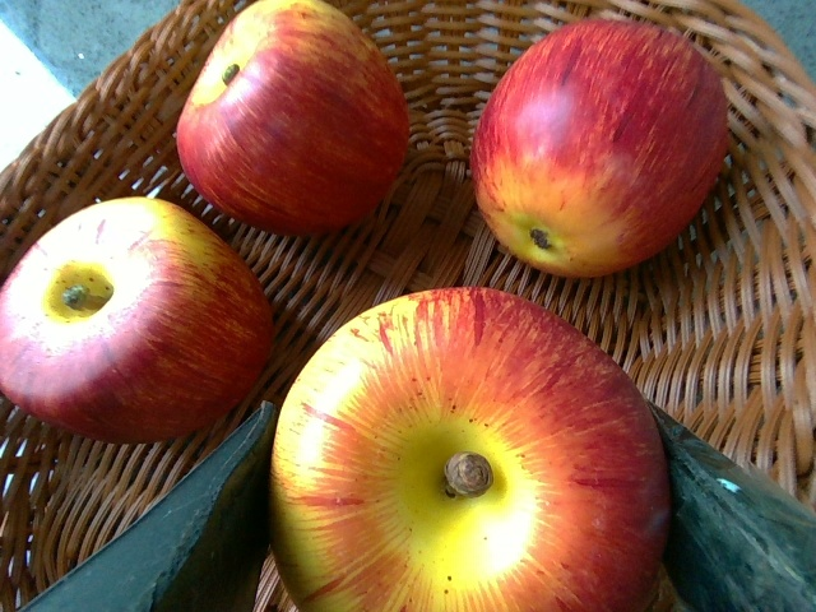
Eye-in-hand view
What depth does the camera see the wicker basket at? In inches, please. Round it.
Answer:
Roughly 6in
